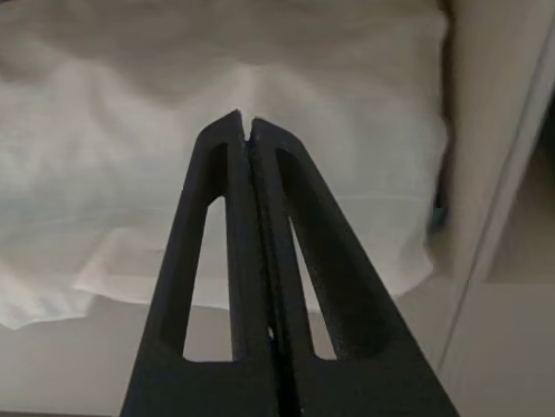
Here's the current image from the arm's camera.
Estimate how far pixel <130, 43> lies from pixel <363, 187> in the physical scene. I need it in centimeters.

Roughly 30.9 cm.

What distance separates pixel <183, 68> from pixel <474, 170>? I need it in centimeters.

Roughly 32.4 cm.

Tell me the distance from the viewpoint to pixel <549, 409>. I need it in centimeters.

Roughly 107.5 cm.

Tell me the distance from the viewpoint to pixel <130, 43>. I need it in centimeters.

Roughly 80.1 cm.

